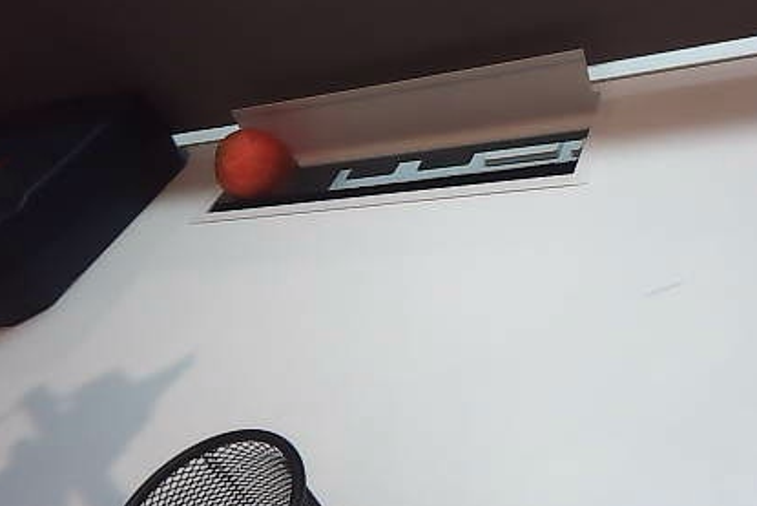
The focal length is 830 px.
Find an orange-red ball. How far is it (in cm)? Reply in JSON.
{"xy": [252, 159], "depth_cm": 77.1}
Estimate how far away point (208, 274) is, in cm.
70.4
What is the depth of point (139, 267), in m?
0.758
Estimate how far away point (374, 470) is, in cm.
46.8
